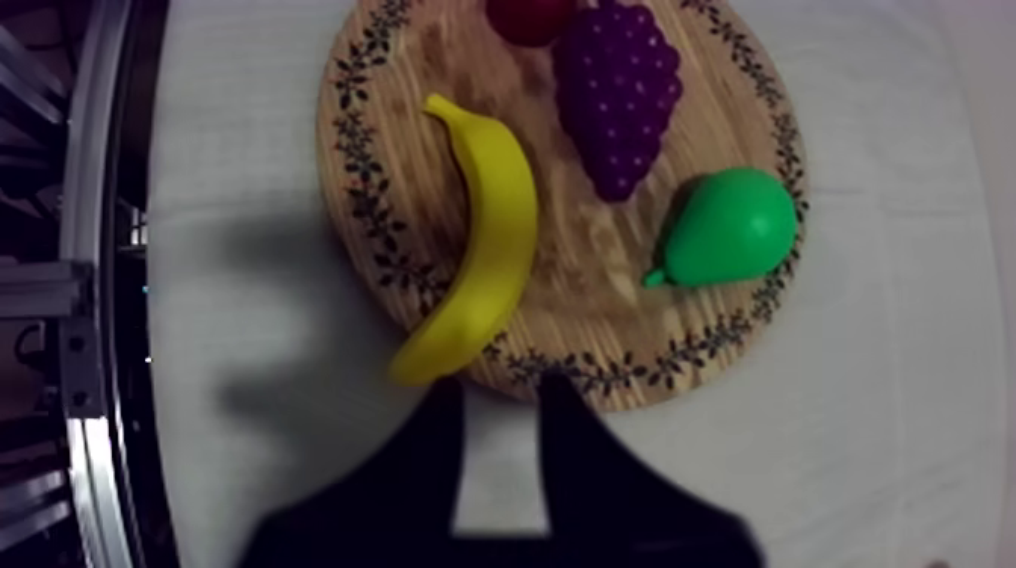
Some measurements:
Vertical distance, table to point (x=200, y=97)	0 cm.
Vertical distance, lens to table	29 cm.
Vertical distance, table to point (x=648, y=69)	4 cm.
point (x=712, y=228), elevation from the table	4 cm.
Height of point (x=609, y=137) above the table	3 cm.
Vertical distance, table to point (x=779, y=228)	6 cm.
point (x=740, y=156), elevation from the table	0 cm.
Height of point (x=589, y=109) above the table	3 cm.
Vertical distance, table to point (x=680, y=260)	3 cm.
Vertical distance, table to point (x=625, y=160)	3 cm.
